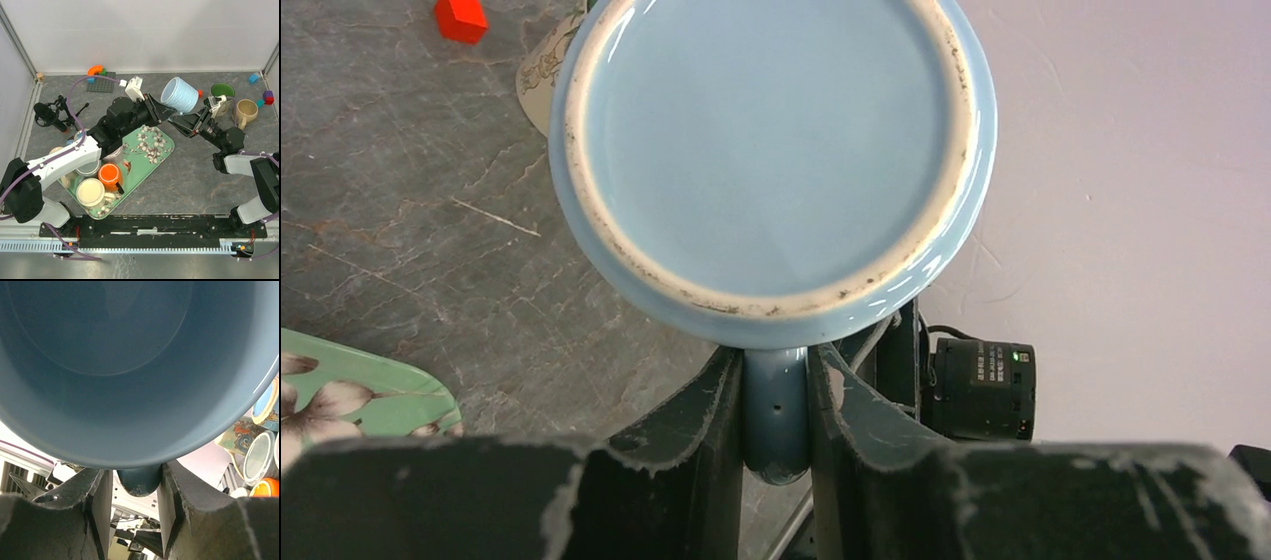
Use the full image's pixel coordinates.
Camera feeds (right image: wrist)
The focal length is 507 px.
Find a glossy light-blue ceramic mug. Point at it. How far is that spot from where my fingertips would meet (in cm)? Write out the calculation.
Where the fingertips would meet: at (776, 344), depth ≈ 14.9 cm
Glossy light-blue ceramic mug: at (772, 151), depth ≈ 10.4 cm
Ahead = object depth − fingertip depth = 10.4 − 14.9 = -4.5 cm
Right of the fingertips ≈ -0.1 cm
Down from the fingertips ≈ -4.5 cm
Total distance = √(ahead² + right² + down²) = √((-4.5)² + (-0.1)² + (-4.5)²) = 6.4 cm
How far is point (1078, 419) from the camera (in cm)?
62.8
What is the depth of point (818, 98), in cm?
10.5
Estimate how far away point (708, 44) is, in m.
0.107
